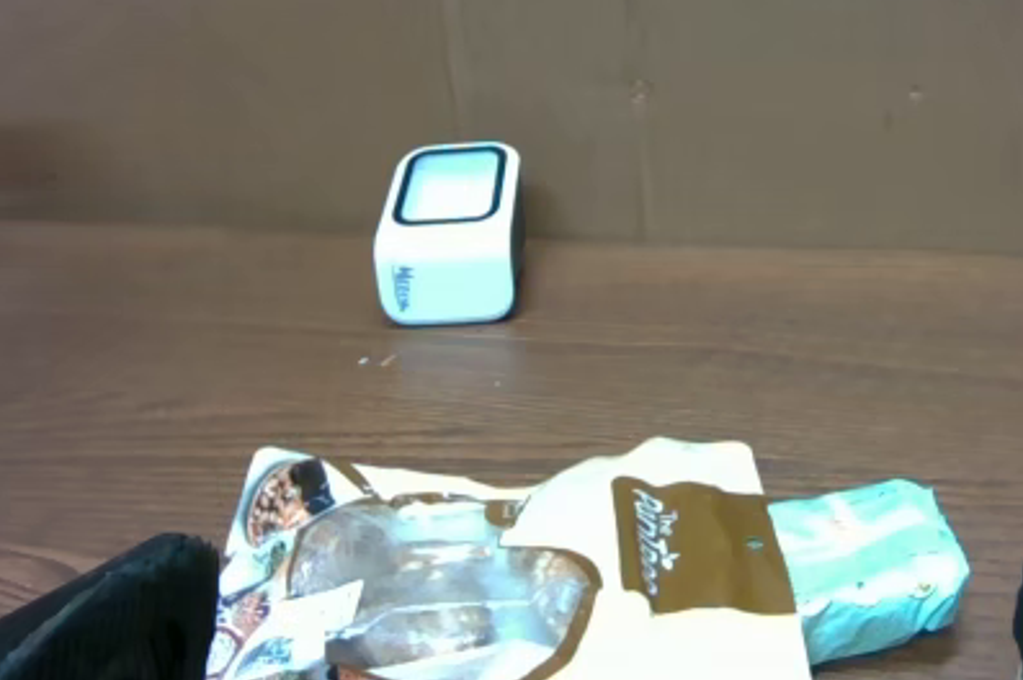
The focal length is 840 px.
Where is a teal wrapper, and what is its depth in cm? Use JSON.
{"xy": [872, 549], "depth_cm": 30.7}
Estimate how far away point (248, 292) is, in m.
0.63
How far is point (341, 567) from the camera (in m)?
0.32
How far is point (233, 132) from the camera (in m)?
0.73
